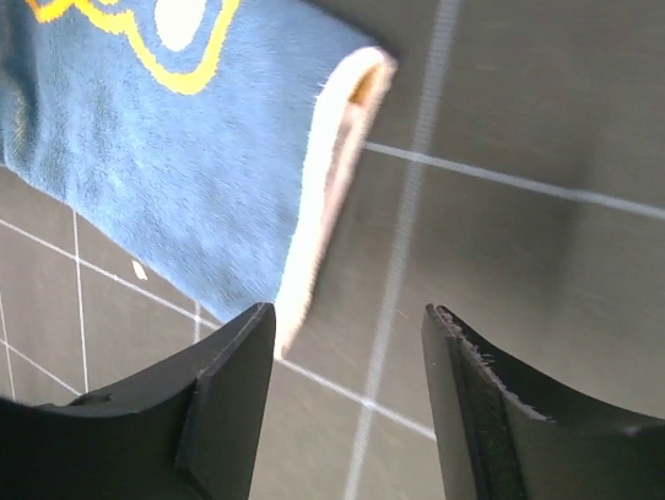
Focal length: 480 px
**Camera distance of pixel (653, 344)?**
14.3 centimetres.

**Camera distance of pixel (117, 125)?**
22.4 centimetres.

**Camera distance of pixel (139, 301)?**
28.1 centimetres.

